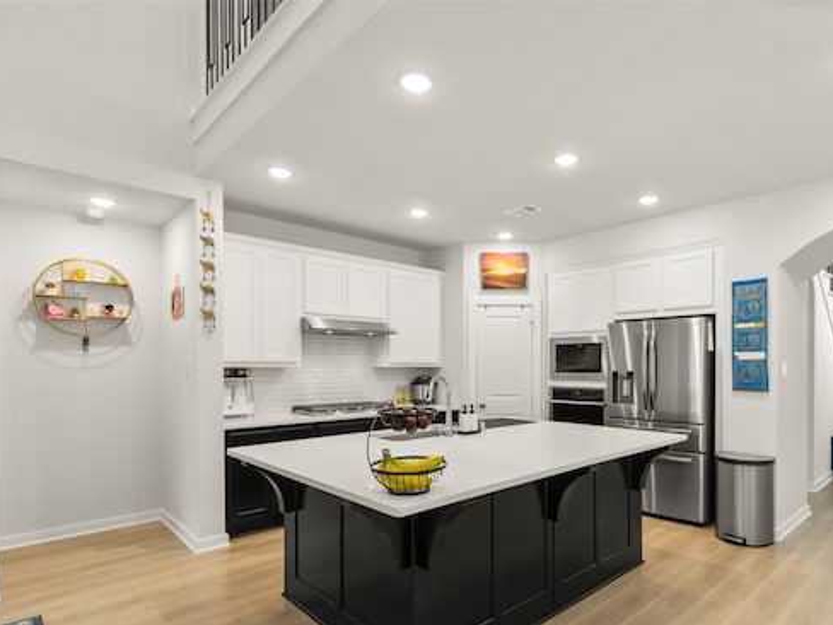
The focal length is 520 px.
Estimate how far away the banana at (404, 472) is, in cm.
180.7
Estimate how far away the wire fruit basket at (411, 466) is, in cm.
181.6
